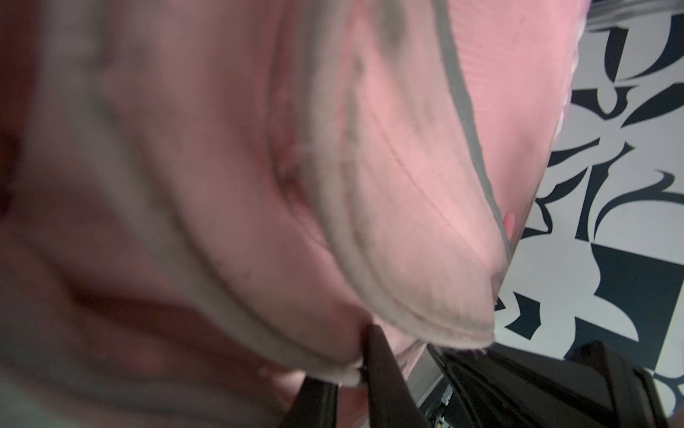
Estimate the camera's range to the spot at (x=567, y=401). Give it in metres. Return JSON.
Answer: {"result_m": 0.115}
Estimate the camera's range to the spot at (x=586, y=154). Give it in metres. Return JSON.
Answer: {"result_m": 0.555}
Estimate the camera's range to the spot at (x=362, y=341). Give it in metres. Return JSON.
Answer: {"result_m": 0.087}
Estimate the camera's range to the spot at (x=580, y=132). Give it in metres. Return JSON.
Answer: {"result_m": 0.562}
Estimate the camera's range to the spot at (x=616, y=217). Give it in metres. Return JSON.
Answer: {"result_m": 0.518}
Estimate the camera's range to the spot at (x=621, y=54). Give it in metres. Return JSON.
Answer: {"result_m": 0.524}
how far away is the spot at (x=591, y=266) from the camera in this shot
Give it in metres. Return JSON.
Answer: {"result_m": 0.539}
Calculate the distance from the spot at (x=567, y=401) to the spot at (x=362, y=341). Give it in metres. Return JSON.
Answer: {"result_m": 0.113}
